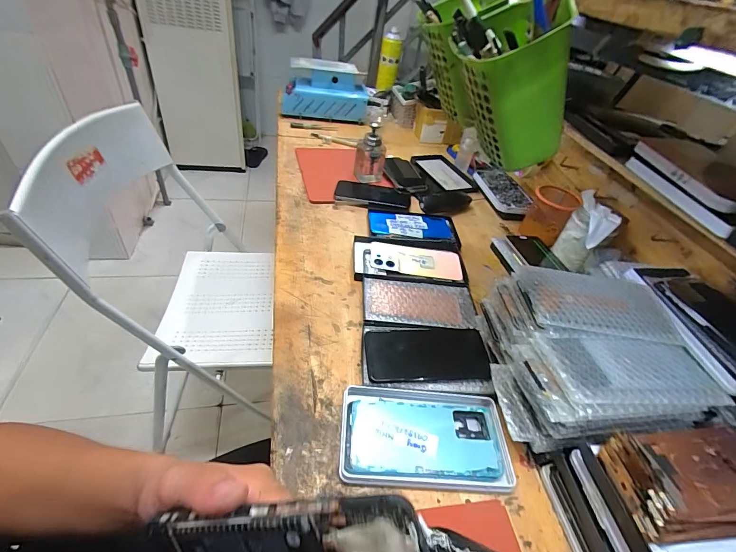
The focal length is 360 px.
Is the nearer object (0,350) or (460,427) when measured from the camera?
(460,427)

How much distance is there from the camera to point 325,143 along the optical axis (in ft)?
3.032

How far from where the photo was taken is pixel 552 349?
1.214ft

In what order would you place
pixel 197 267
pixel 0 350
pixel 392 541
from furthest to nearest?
1. pixel 0 350
2. pixel 197 267
3. pixel 392 541

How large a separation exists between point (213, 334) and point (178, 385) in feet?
0.401

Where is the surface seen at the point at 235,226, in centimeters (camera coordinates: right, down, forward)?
(-66.0, -24.8, 178.5)

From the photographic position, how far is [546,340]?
381 mm

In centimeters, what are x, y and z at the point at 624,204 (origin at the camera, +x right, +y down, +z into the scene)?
(42.2, -11.8, 58.8)

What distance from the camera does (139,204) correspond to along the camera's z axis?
5.340 feet

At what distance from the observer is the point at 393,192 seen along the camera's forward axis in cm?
77.0

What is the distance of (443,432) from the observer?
15.75 inches

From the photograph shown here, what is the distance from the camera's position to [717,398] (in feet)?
1.140

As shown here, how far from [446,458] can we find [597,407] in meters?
0.155

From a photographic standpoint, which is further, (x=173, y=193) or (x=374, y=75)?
(x=173, y=193)

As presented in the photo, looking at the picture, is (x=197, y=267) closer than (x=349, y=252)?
No

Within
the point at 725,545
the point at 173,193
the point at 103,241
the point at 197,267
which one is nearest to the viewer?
the point at 725,545

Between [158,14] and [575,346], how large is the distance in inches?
92.95

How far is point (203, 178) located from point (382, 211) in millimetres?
1722

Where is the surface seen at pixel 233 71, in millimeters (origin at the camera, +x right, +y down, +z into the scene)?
(-716, -1087, 1901)

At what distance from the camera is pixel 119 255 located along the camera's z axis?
136.3cm

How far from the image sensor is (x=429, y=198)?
0.716m

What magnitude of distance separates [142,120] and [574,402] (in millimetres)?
876

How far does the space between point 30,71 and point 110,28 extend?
290 millimetres
